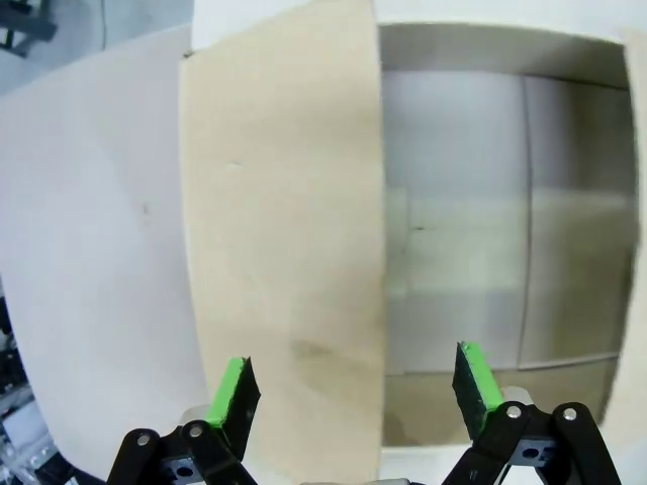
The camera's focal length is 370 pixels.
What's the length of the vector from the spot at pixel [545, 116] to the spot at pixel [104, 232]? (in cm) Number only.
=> 41.8
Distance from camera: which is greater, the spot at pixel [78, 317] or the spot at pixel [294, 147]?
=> spot at pixel [78, 317]
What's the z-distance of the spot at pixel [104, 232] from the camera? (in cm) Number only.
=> 32.9
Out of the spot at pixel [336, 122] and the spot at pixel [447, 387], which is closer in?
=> spot at pixel [336, 122]
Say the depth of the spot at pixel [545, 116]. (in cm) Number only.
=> 24.1
